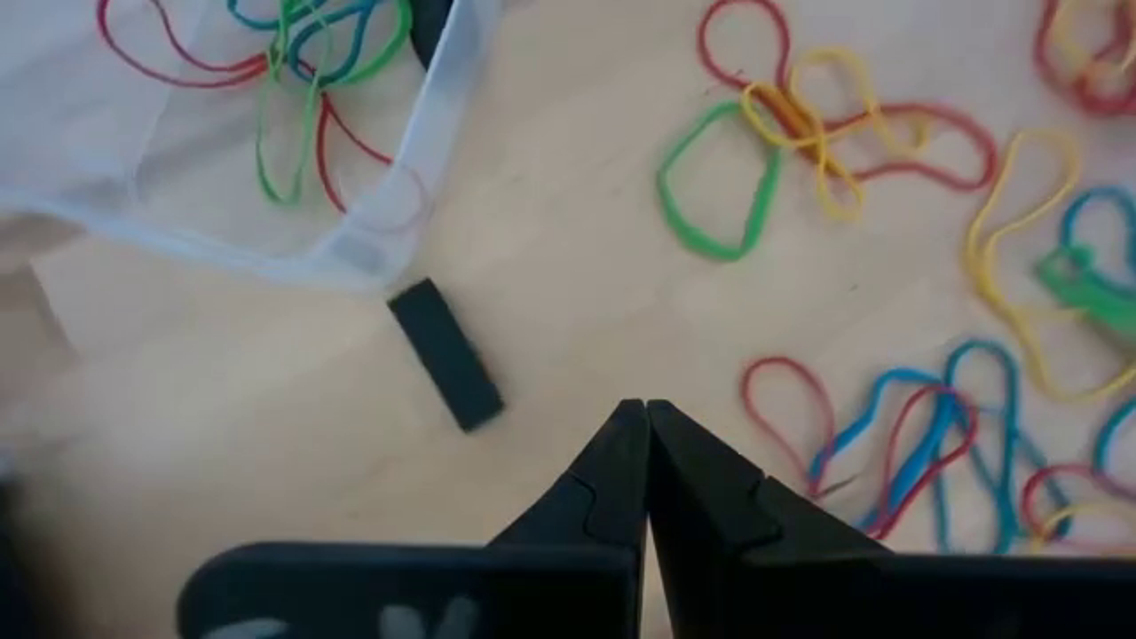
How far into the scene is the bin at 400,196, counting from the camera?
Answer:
Looks like 23.2 cm.
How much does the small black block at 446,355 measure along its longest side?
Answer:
It comes to about 5.8 cm.
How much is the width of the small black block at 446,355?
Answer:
Just about 1.8 cm.
